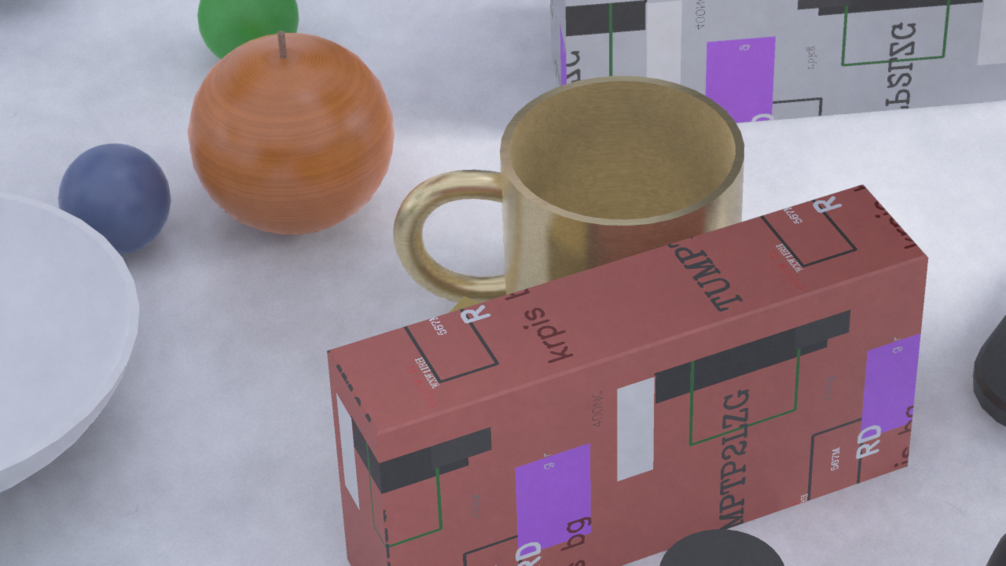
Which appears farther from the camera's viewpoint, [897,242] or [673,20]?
[673,20]

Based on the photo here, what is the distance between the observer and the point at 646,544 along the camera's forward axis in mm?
816

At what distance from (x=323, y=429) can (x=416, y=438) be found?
12.9 centimetres

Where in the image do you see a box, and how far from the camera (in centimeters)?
[637,396], 77.3 centimeters

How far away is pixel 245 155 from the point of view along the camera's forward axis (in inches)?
35.58

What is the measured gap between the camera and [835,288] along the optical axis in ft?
2.561

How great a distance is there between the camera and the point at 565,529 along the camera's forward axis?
796 mm

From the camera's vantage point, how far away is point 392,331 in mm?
770

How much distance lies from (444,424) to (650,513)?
0.093 meters

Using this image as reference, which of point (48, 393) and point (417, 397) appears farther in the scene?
point (48, 393)

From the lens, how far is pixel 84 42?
1.042 metres

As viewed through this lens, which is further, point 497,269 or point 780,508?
point 497,269

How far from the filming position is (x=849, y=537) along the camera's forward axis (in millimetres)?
825

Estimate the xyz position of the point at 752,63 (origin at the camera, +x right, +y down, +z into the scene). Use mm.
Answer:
(93, -81, 971)

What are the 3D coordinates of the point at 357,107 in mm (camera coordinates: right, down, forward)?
(-50, -61, 911)

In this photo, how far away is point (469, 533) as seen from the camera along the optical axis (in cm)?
77.9

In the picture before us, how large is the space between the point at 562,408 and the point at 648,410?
0.101ft

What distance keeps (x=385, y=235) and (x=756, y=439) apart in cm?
19.4
